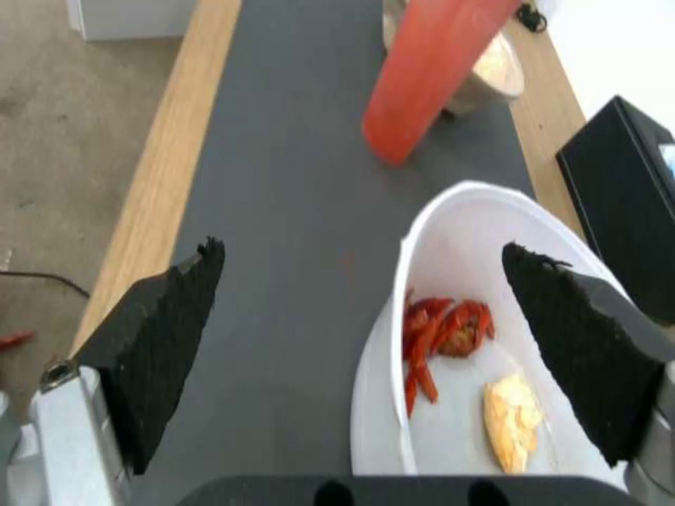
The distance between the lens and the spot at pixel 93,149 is 966 mm.
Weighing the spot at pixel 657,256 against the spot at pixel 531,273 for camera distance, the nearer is the spot at pixel 531,273.
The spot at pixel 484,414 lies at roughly 273 mm from the camera.
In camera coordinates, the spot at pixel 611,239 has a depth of 434 mm.
